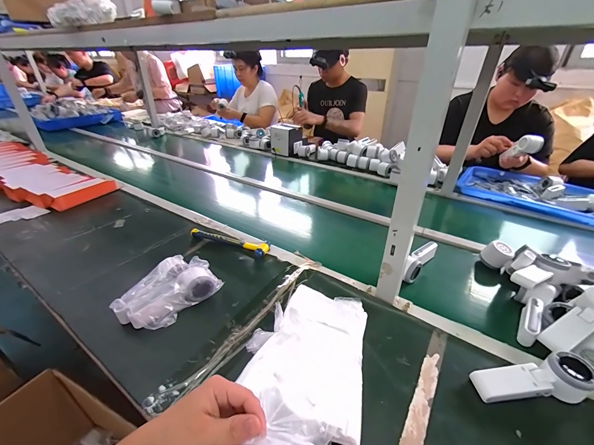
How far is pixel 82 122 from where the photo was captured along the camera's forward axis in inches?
80.18

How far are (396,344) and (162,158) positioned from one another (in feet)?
4.924

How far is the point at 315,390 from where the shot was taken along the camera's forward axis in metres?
0.380

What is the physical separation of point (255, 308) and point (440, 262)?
1.776 ft

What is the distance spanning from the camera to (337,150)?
1402 mm

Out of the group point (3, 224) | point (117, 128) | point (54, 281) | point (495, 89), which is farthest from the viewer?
point (117, 128)

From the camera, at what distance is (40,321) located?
1556mm

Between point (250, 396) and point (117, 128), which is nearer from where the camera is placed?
point (250, 396)

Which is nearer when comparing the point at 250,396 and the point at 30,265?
the point at 250,396

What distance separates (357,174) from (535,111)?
2.898ft

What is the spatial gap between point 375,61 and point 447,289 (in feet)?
5.172

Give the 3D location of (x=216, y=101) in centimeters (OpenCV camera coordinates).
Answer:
(-53.5, -80.0, 180.0)

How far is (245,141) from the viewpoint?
5.352ft

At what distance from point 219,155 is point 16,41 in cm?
103.8

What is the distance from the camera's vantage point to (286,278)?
647mm

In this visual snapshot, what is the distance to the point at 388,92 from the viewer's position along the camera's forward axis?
2.490 m

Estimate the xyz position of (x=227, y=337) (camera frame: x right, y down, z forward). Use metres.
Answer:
(-0.132, 0.218, 0.516)

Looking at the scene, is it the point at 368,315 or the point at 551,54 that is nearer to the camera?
the point at 368,315

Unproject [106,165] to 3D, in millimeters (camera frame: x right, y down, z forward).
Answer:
(-1456, -437, 2074)

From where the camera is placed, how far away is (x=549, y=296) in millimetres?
553

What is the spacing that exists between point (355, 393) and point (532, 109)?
5.118 feet

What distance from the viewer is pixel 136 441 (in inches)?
10.99

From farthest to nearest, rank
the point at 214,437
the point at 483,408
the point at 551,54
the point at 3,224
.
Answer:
the point at 551,54, the point at 3,224, the point at 483,408, the point at 214,437
